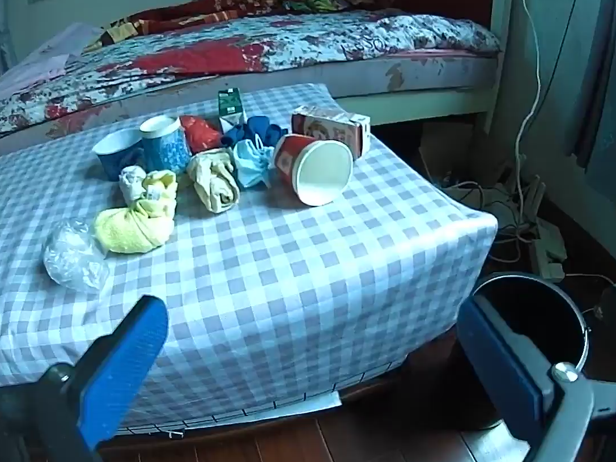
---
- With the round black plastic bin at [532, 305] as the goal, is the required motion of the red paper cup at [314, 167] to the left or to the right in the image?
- Right
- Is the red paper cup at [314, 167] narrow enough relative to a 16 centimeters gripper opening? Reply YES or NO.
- YES
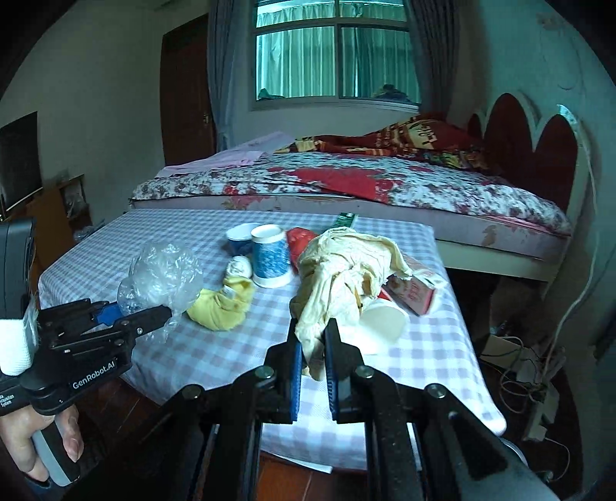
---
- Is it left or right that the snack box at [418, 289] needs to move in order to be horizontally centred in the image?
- Left
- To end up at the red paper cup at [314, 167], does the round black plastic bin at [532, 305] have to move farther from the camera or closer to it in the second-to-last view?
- Closer
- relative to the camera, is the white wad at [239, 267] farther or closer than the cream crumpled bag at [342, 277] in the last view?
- Farther
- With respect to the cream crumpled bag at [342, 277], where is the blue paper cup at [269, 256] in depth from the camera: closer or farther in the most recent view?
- Farther
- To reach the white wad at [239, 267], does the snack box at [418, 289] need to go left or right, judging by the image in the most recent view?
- Left
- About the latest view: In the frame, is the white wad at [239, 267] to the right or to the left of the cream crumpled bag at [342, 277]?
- Left
